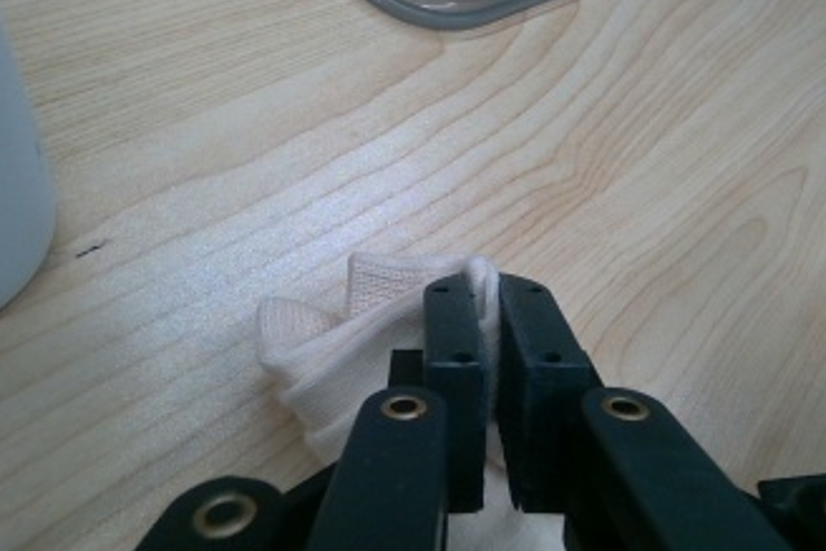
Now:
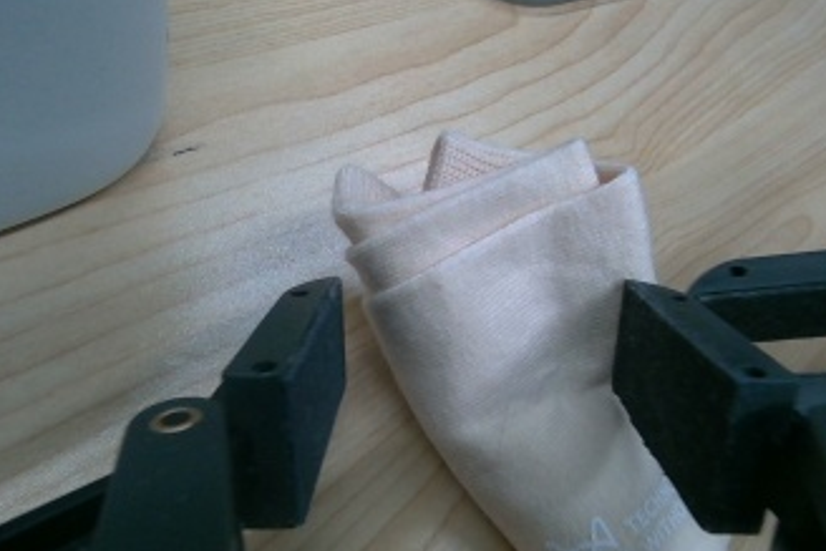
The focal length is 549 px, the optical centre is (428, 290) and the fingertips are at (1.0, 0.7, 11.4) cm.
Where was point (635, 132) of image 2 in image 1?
[577, 153]
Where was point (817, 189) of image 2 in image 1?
[769, 187]
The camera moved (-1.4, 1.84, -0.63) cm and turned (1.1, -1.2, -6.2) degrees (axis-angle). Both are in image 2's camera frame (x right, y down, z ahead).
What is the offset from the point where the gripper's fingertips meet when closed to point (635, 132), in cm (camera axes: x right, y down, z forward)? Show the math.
In image 1: (577, 153)
Lens distortion: small
Corrected for the turn = (577, 153) rotated by (-1.1, 1.2, 6.2) degrees = (602, 181)
Disparity in y = 181 - 132 = 49 px
Pixels from centre = 181 - 290 = -109 px
Depth = (focal length × move down - pixels from centre × move ahead) / disparity = (549 × 1.84 - (-109) × (-0.63)) / 49 = (1010.16 - 68.67) / 49 = 941.49 / 49 = 19.2 cm
Right of the camera = (x - centre x) × depth / focal length = (635 - 428) × 19.2 / 549 = 7.2 cm
Down from the camera = (y - centre y) × depth / focal length = (132 - 290) × 19.2 / 549 = -5.5 cm
From the fingertips = (right, down, depth) - fingertips = (7.2, -5.5, 19.2) - (1.0, 0.7, 11.4) = (6.2, -6.2, 7.8) cm
Is that point where the fingertips would close? no
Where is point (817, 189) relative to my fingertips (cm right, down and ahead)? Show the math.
In image 1: (769, 187)
Lens distortion: small
Corrected for the turn = (769, 187) rotated by (-1.1, 1.2, 6.2) degrees = (793, 235)
Disparity in y = 235 - 189 = 46 px
Pixels from centre = 235 - 290 = -55 px
Depth = (focal length × move down - pixels from centre × move ahead) / disparity = (549 × 1.84 - (-55) × (-0.63)) / 46 = (1010.16 - 34.65) / 46 = 975.51 / 46 = 21.2 cm
Right of the camera ≈ 15.2 cm
Down from the camera ≈ -3.9 cm
From the fingertips = (right, down, depth) - fingertips = (15.2, -3.9, 21.2) - (1.0, 0.7, 11.4) = (14.2, -4.6, 9.8) cm
Is that point where the fingertips would close? no
